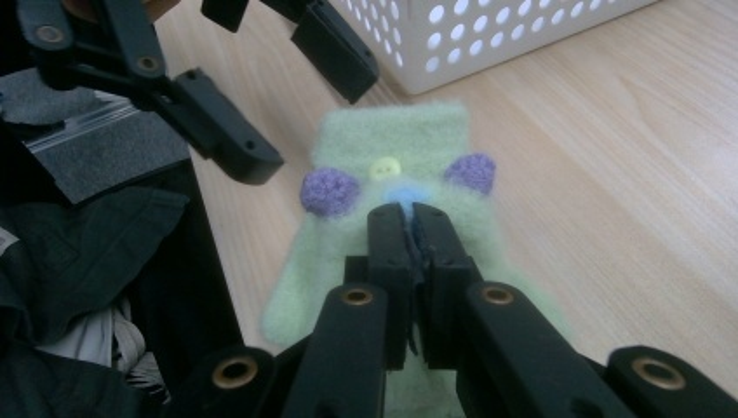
distance from point (705,218) to point (103,342) (millimetres): 352
depth to the white basket at (486,33) (millimetres): 218
